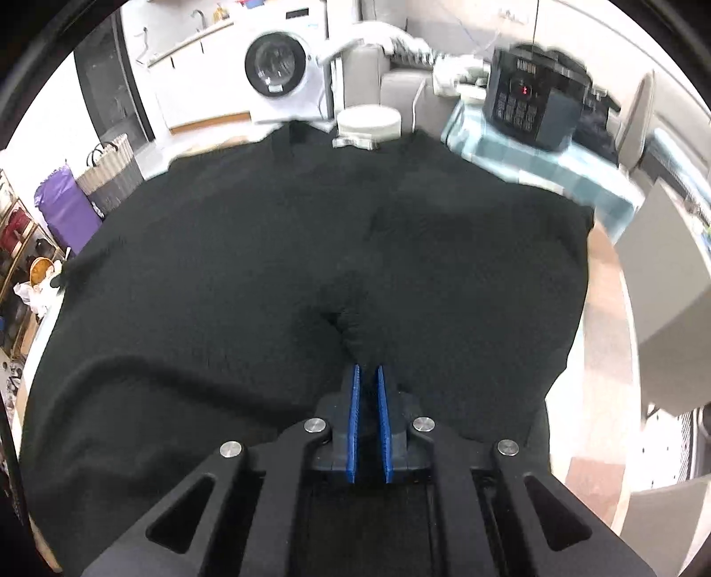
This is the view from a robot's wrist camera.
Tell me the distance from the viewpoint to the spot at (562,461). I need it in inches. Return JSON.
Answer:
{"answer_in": 4.7}
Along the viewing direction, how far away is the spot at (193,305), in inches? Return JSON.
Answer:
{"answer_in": 6.7}
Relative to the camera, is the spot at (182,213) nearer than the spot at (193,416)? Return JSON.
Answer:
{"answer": false}
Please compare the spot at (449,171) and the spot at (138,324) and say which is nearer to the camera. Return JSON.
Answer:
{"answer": "spot at (138,324)"}
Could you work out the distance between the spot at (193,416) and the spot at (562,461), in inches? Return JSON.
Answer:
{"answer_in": 9.1}
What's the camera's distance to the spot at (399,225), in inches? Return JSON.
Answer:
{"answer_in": 7.9}
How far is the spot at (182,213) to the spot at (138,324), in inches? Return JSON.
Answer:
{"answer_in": 5.4}
